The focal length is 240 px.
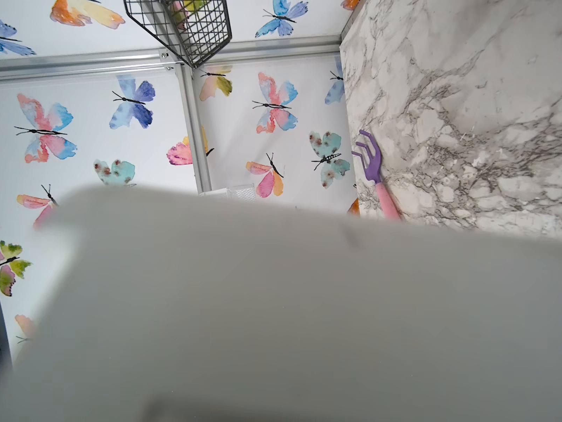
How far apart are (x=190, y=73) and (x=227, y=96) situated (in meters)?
0.094

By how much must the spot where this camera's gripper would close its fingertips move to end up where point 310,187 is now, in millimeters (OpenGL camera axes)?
(80, 111, -570)

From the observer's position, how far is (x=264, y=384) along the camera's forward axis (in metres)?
0.068

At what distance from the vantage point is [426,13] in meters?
0.306

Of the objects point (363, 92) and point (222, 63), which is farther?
point (222, 63)

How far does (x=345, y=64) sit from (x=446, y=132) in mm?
344

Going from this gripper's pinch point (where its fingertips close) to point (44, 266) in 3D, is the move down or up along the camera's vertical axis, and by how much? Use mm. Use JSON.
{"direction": "down", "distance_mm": 79}

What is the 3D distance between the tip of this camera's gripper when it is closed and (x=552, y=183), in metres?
0.271

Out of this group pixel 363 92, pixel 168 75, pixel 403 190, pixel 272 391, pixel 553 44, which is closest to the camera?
pixel 272 391

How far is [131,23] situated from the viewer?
1.548 ft

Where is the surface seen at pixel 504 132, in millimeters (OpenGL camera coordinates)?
(231, 76, -233)

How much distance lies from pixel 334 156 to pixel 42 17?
64.7cm

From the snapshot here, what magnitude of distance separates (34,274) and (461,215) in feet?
3.036

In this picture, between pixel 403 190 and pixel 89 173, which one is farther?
pixel 89 173

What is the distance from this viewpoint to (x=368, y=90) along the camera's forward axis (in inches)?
18.62

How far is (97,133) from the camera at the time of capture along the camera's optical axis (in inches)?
23.40

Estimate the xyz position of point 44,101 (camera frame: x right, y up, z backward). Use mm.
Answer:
(-552, 239, -571)

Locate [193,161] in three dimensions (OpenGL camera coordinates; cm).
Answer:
(-21.1, 11.3, -57.9)

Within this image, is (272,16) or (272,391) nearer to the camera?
(272,391)

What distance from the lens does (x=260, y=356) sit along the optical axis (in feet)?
0.234

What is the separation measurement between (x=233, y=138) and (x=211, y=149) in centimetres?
6.3

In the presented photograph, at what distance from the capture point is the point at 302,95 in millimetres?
637

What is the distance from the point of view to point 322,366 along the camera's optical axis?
2.89 inches

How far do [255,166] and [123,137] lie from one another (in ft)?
1.086

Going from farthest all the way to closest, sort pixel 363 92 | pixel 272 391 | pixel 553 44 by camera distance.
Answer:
pixel 363 92 > pixel 553 44 > pixel 272 391

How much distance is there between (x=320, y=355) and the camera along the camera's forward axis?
0.257 feet

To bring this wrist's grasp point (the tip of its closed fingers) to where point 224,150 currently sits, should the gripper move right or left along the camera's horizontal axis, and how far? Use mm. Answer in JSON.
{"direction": "left", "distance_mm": 153}
